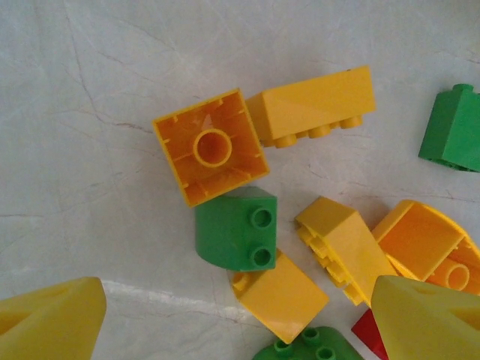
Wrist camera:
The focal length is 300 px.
(1) If this photo were flipped top to bottom, would the rounded green brick at (236, 229) appear to the left or right of the long yellow brick at (311, 105)?
Solution: left
(2) If a vertical crop line were drawn between the rounded green brick at (236, 229) and the long yellow brick at (311, 105), which side, left or right, should you keep to retain the long yellow brick at (311, 105)?
Solution: right
(3) In pixel coordinates with the origin at the top-left and y increasing downward, which has the smaller y value: the long yellow brick at (311, 105) or the rounded green brick at (236, 229)?
Solution: the long yellow brick
(4) If a gradient fades the image to black at its top edge, which of the rounded green brick at (236, 229) or the upturned orange brick at (211, 146) would be dimmed more?
Solution: the upturned orange brick
